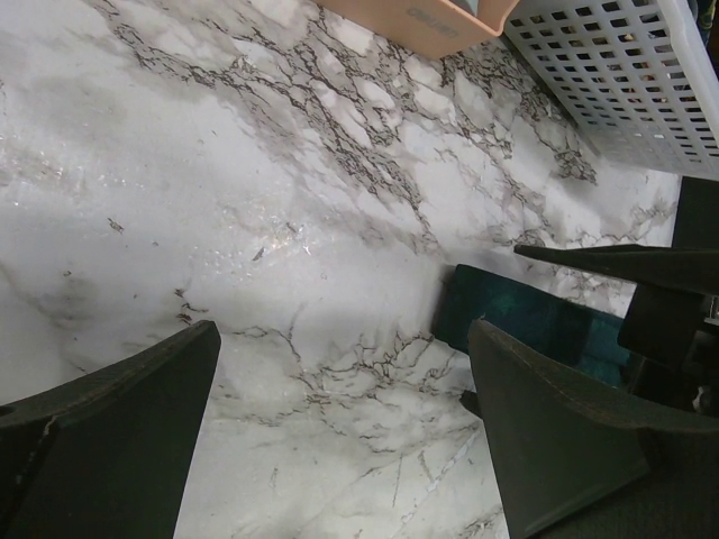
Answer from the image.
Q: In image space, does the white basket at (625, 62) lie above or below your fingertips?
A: above
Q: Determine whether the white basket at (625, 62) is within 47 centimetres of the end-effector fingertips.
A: yes
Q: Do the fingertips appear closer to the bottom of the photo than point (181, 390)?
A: no
